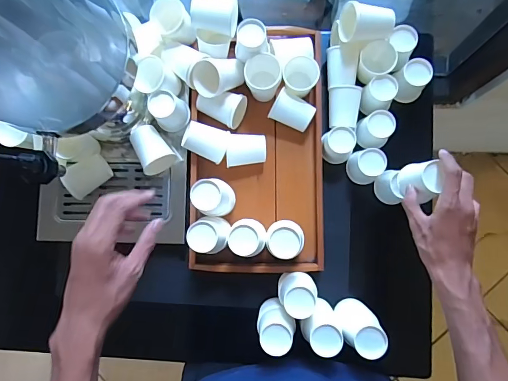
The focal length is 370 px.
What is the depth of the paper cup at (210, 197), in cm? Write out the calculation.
Endpoints: (189, 197), (235, 197)
True size ≈ 7.0 cm
Apparent size = 235 - 189 = 46 px
Depth = focal length · true size / apparent size = 370 · 7.0 / 46 = 56.3 cm
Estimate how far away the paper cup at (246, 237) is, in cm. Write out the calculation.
Endpoints: (227, 238), (265, 238)
True size ≈ 6.0 cm
Apparent size = 265 - 227 = 38 px
Depth = focal length · true size / apparent size = 370 · 6.0 / 38 = 58.4 cm
